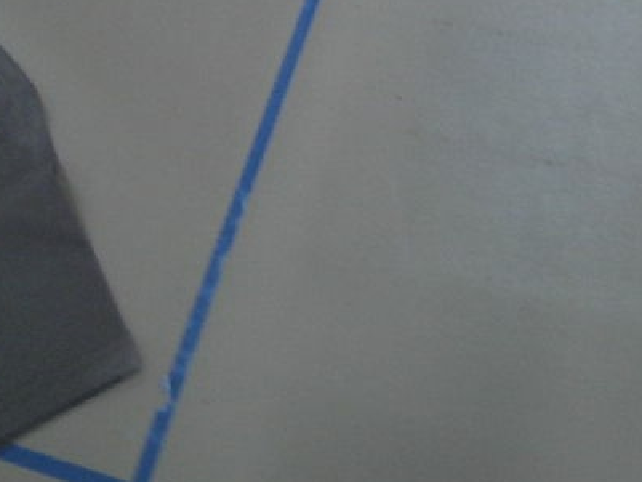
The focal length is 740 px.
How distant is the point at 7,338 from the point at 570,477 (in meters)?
0.327

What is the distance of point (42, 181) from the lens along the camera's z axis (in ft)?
1.570

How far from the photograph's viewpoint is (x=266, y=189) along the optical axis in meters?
0.454

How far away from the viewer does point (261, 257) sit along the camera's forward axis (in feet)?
1.445

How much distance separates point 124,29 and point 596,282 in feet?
1.137

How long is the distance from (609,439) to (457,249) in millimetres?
130

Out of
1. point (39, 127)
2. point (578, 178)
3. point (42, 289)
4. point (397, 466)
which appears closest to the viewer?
point (397, 466)

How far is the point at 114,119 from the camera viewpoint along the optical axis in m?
0.486

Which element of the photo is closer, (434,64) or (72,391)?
(72,391)

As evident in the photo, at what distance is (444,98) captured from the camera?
0.457 metres

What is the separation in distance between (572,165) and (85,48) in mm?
328

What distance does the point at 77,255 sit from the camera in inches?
18.05

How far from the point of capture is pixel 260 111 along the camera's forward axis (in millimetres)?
472

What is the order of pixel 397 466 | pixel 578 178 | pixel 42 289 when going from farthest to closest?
pixel 42 289 → pixel 578 178 → pixel 397 466

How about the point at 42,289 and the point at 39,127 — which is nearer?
the point at 42,289

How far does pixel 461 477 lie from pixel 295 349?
113 millimetres

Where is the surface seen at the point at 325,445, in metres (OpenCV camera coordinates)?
(0.003, 0.110, 0.400)

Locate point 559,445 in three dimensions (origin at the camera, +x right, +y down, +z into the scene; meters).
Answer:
(0.125, 0.107, 0.382)

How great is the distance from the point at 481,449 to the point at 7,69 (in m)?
0.390

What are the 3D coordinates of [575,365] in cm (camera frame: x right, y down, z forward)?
(13.7, 6.8, 39.3)

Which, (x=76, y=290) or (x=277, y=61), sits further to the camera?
(x=277, y=61)

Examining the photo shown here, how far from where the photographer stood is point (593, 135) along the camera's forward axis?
43.4cm

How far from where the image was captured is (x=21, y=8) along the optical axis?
526 millimetres
